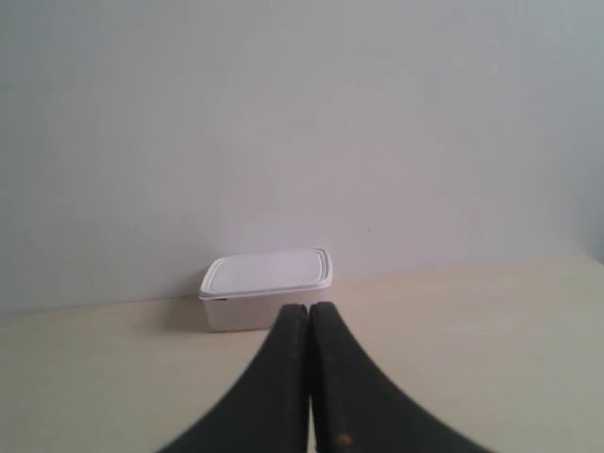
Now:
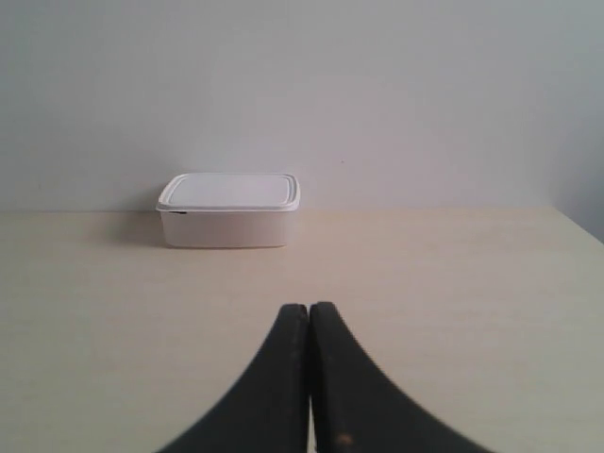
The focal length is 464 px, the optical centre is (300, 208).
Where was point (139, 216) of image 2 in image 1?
[183, 301]
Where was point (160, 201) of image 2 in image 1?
[202, 289]
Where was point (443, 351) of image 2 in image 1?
[487, 424]
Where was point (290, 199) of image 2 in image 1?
[323, 276]
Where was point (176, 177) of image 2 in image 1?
[214, 262]
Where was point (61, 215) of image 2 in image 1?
[113, 307]
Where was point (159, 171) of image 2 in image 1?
[198, 257]
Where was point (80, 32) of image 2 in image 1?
[122, 144]
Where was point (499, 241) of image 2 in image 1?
[534, 297]
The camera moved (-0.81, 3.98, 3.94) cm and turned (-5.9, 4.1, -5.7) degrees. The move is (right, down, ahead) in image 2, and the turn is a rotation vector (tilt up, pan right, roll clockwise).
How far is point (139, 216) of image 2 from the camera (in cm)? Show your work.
Match in image 1: (183, 301)
Lens distortion: small
With the camera's turn undone = (183, 301) rotated by (5.9, -4.1, 5.7) degrees = (142, 240)
Parallax in y = 240 - 216 = 24 px
Pixels from centre = 240 - 208 = 32 px
Depth = (focal length × move down - pixels from centre × move ahead) / parallax = (464 × 3.98 - 32 × 3.94) / 24 = (1846.72 - 126.08) / 24 = 1720.64 / 24 = 71.7 cm
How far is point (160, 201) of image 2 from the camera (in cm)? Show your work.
Match in image 1: (202, 289)
Lens distortion: small
With the camera's turn undone = (202, 289) rotated by (5.9, -4.1, 5.7) degrees = (163, 230)
Parallax in y = 230 - 201 = 29 px
Pixels from centre = 230 - 208 = 22 px
Depth = (focal length × move down - pixels from centre × move ahead) / parallax = (464 × 3.98 - 22 × 3.94) / 29 = (1846.72 - 86.68) / 29 = 1760.04 / 29 = 60.7 cm
